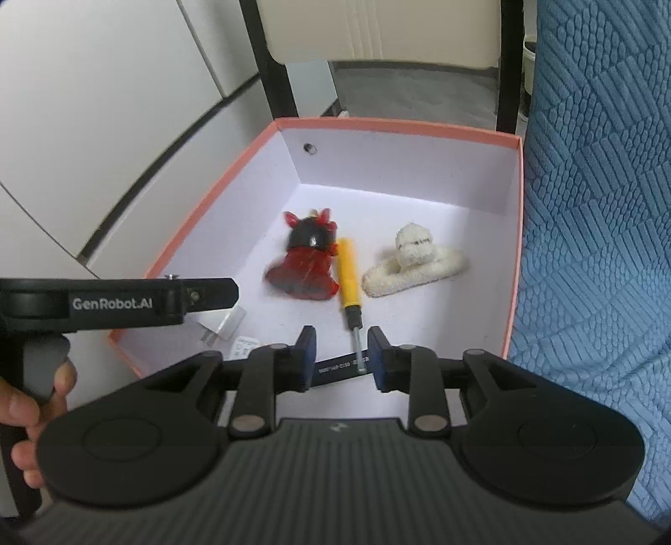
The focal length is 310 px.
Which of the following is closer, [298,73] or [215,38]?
[215,38]

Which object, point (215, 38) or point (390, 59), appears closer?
point (390, 59)

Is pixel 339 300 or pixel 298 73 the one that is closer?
pixel 339 300

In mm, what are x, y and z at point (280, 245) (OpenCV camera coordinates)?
(-76, -17, 400)

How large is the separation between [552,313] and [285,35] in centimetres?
45.9

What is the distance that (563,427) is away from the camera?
44mm

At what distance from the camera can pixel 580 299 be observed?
0.260 m

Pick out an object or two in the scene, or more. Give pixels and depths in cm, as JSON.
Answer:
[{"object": "cream plush toy", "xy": [413, 262], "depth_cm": 29.3}, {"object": "blue textured cloth", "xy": [600, 210], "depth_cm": 26.2}, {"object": "yellow-handled screwdriver", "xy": [350, 277], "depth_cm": 32.4}, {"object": "red-and-black figurine", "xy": [308, 262], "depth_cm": 32.3}, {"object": "white charger plug", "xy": [222, 325], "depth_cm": 32.0}]

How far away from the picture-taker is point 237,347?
26.1cm

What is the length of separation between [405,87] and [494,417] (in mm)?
1708

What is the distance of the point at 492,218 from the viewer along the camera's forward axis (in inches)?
13.58

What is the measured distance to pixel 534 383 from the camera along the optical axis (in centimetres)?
6.3

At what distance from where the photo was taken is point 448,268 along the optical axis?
0.971ft

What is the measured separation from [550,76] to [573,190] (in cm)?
13.5

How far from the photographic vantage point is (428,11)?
0.230 meters

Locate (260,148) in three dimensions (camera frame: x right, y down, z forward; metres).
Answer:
(-0.102, -0.143, 0.374)

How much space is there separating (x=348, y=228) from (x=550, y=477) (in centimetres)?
36.5

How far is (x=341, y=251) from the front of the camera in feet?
1.113
